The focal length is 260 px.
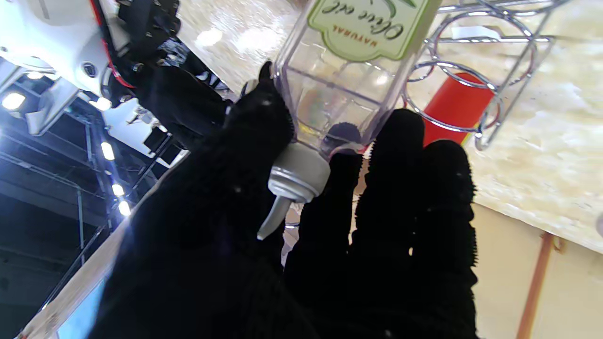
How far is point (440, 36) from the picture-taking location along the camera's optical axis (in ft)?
0.661

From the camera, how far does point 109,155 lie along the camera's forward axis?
3.713 metres

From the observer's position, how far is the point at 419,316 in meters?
0.086

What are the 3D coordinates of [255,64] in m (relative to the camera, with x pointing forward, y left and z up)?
(0.523, 0.088, 0.222)

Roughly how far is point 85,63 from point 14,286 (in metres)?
3.364

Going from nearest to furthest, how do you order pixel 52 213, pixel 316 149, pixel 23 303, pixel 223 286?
1. pixel 223 286
2. pixel 316 149
3. pixel 23 303
4. pixel 52 213

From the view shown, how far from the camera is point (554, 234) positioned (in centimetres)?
33.2

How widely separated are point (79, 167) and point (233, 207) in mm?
4460

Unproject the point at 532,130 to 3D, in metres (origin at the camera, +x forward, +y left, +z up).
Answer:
(0.222, -0.204, 0.038)

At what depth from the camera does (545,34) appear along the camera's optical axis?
0.158 m

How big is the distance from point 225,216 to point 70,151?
176.14 inches

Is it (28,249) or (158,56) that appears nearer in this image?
(158,56)

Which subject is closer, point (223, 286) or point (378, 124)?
point (223, 286)

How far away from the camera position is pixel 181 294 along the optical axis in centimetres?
5.4

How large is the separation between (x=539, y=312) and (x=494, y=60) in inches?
13.47

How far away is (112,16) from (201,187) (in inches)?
10.07

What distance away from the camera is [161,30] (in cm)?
23.1

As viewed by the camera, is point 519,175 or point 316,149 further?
point 519,175

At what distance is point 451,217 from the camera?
10.1 centimetres

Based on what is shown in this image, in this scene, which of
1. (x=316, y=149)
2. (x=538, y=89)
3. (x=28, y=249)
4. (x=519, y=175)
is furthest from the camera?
(x=28, y=249)

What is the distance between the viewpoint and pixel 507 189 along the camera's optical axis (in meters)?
0.318

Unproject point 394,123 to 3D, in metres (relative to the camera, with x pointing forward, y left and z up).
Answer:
(0.108, -0.040, 0.021)

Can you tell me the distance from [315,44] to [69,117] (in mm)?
4732
